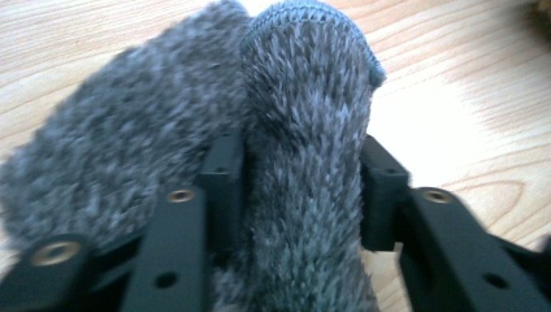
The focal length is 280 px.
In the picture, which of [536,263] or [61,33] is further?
[61,33]

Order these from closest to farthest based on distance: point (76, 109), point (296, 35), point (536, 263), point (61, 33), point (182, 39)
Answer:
point (536, 263), point (296, 35), point (76, 109), point (182, 39), point (61, 33)

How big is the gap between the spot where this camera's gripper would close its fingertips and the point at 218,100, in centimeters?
3.3

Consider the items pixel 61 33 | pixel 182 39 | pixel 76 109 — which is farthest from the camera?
pixel 61 33

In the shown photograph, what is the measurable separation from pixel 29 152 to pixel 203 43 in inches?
3.11

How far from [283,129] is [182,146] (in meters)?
0.04

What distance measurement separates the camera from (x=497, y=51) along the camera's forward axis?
15.1 centimetres

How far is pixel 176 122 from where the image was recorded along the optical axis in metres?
0.11

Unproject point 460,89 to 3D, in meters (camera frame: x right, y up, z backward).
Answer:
(0.093, 0.034, -0.141)

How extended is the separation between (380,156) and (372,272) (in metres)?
0.05

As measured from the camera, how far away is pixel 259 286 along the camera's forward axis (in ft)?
0.27

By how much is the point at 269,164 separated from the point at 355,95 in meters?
0.03

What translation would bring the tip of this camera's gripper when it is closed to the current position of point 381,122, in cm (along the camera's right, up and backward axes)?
(4.5, 1.1, -2.4)

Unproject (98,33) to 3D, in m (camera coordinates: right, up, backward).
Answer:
(-0.097, 0.068, -0.154)

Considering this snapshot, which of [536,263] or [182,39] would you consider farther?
[182,39]

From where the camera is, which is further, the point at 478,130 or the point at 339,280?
the point at 478,130

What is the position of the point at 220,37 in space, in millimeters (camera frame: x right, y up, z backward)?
(-25, 55, -129)

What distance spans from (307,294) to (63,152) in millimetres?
95

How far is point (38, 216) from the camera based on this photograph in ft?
0.30

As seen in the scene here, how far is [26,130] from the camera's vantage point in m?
0.13

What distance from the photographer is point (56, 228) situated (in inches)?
3.61

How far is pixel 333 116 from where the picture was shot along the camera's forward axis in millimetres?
81

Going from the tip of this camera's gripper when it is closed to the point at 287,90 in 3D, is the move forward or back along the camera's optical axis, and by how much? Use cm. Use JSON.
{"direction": "back", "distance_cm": 2.6}

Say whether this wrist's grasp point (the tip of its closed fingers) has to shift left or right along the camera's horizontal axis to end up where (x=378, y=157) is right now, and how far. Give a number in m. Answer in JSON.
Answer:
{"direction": "right", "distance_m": 0.026}

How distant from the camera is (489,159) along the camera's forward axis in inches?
4.91

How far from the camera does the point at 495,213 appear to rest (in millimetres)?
115

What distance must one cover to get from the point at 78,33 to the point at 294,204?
15.8 centimetres
